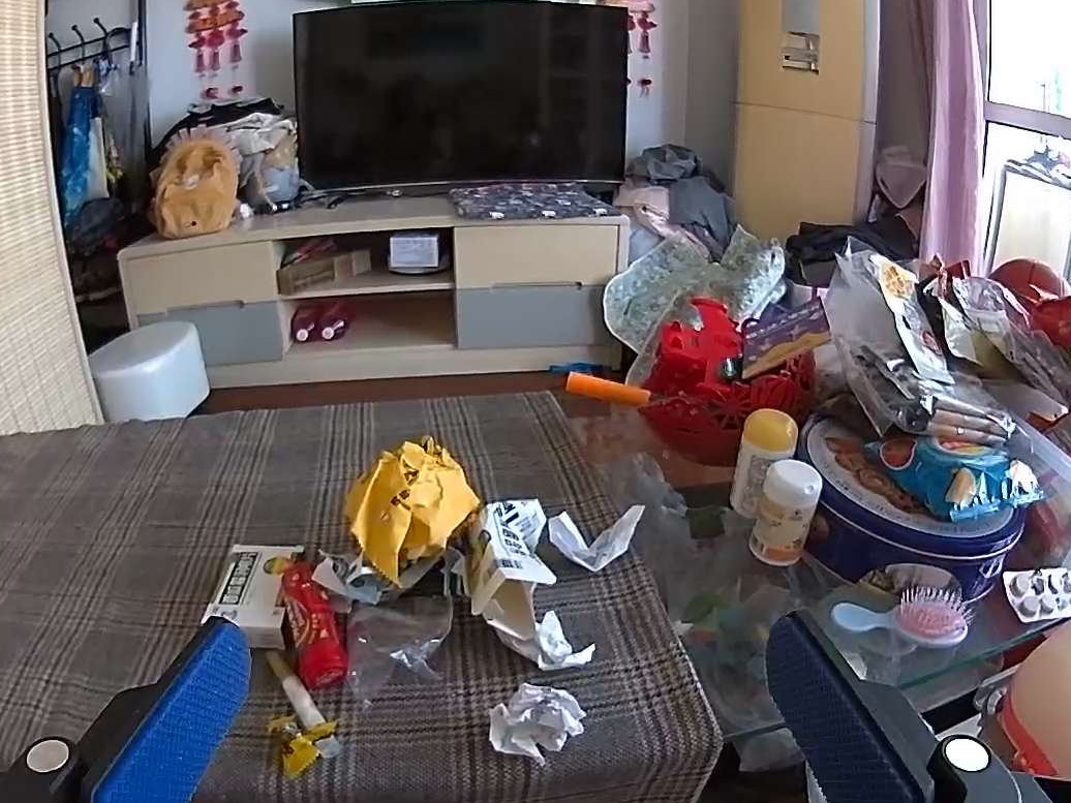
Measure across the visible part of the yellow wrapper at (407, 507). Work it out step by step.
True size ≈ 7.8 cm
Edge pixels: (366, 470), (447, 543)
Apparent size = √((447 − 366)² + (543 − 470)²) = 109 px
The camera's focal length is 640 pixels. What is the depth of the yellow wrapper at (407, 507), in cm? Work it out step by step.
Distance = focal length × true size / apparent size = 640 × 7.8 / 109 = 45.8 cm
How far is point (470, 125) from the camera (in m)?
1.874
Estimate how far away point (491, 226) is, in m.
1.644
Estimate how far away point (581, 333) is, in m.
1.830
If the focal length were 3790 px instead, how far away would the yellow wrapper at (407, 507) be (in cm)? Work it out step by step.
Distance = focal length × true size / apparent size = 3790 × 7.8 / 109 = 271.2 cm
